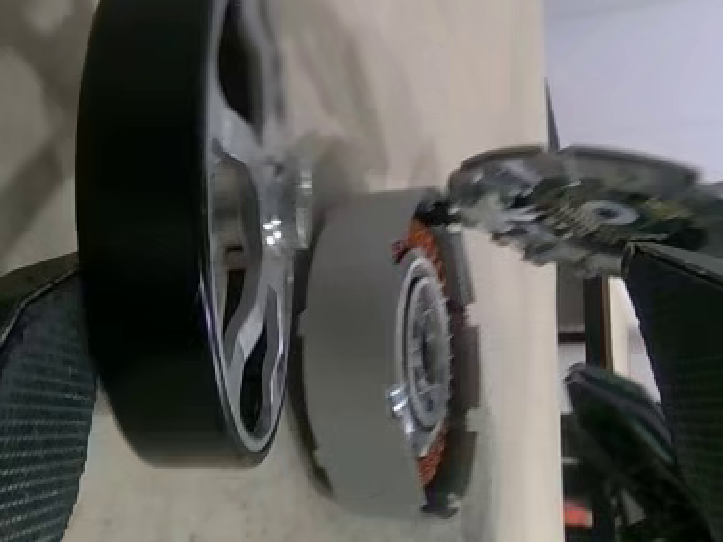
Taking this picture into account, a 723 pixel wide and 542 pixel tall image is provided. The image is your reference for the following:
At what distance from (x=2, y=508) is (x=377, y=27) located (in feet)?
0.73

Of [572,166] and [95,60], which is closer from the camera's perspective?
[95,60]

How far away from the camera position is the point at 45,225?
110mm

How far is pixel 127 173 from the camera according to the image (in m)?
0.08

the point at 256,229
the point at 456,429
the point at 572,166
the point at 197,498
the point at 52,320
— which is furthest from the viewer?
the point at 456,429

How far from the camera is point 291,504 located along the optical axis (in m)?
0.18

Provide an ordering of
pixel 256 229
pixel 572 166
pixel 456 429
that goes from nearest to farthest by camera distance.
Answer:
pixel 256 229 < pixel 572 166 < pixel 456 429

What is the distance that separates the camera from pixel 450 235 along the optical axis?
0.24 m

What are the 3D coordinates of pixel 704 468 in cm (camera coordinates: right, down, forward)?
(3.8, 2.2, 8.8)

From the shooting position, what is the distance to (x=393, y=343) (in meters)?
0.18

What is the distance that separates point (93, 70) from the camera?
81 mm

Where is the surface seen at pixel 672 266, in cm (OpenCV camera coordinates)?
(3.8, -0.1, 9.5)

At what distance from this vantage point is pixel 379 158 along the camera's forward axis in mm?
258

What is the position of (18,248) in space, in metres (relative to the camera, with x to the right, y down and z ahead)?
(-0.049, -0.003, 0.104)

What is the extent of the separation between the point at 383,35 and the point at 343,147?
0.208 feet

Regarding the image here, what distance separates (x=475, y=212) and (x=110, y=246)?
0.15 meters

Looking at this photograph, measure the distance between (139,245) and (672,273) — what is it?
6.3cm

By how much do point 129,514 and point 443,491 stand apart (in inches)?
4.65

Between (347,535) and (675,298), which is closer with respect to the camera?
(675,298)

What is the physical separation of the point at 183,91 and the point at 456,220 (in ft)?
0.51

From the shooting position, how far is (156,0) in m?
0.09

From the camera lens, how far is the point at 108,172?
0.08 meters

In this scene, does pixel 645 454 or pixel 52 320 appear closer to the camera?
pixel 52 320
